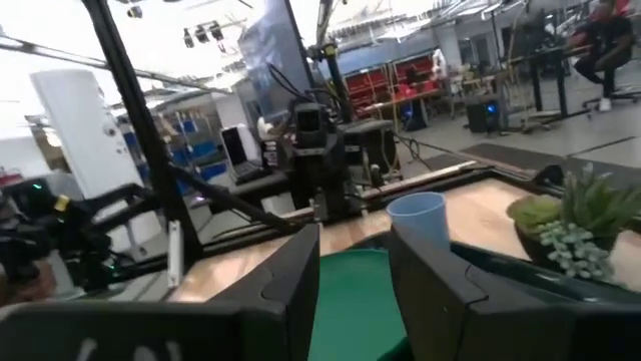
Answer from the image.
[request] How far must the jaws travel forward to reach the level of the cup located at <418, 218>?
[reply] 10.6 in.
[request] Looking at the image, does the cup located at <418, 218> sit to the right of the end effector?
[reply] Yes.
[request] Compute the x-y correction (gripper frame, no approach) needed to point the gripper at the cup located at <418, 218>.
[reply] 4.4 in to the right / 5.1 in down.
